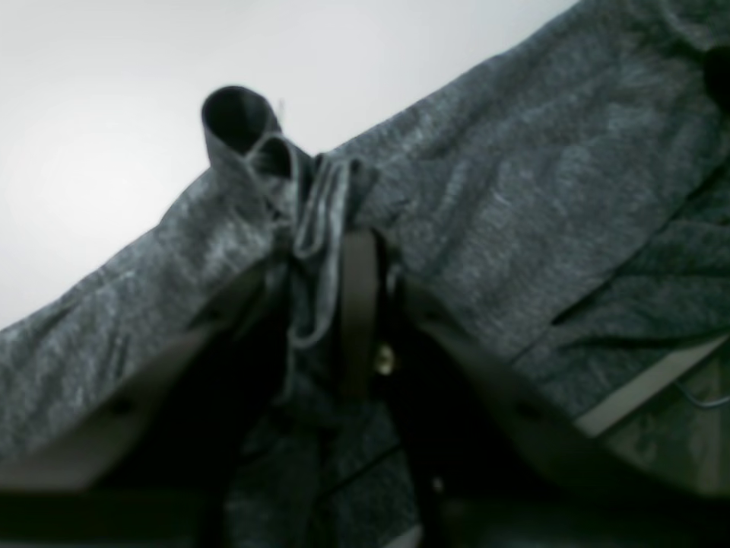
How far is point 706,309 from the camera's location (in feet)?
0.681

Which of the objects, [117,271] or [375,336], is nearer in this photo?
[375,336]

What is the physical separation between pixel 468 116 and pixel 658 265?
0.114m

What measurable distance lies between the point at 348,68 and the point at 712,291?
20.3 centimetres

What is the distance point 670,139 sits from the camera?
0.219 m

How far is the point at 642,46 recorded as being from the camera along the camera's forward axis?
9.14 inches

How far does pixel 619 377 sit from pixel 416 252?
4.49 inches

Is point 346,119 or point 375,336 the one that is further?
point 346,119

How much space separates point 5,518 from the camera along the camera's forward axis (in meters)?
0.036

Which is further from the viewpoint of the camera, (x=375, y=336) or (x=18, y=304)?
(x=18, y=304)

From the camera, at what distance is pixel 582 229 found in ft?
0.669

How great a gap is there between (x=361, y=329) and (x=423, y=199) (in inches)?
4.46

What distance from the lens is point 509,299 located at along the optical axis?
19.6cm

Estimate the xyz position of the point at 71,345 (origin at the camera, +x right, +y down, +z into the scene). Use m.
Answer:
(-0.120, 0.029, 0.157)

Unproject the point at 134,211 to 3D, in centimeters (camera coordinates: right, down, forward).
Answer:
(-10.6, -2.9, 18.1)

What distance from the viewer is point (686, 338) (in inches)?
8.06

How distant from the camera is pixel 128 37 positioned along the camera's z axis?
0.620ft

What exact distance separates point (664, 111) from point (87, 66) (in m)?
0.287

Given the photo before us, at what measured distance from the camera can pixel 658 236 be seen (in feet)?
0.684

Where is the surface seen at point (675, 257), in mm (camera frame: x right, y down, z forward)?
(146, -8, 209)

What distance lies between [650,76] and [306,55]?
0.179 m
